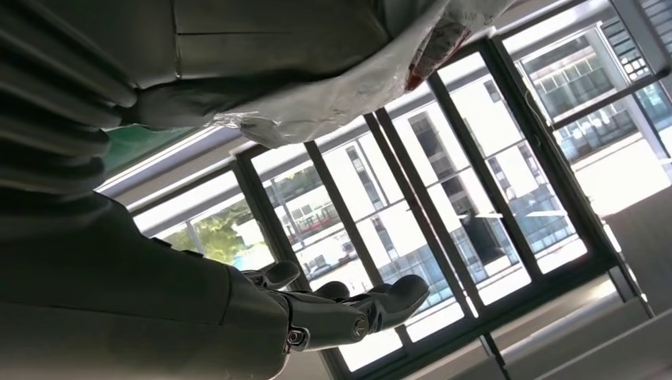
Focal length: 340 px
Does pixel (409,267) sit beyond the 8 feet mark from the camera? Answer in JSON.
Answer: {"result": true}
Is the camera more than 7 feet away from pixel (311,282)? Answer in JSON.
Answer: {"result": true}
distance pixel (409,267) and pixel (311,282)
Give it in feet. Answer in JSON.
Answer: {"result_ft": 3.0}
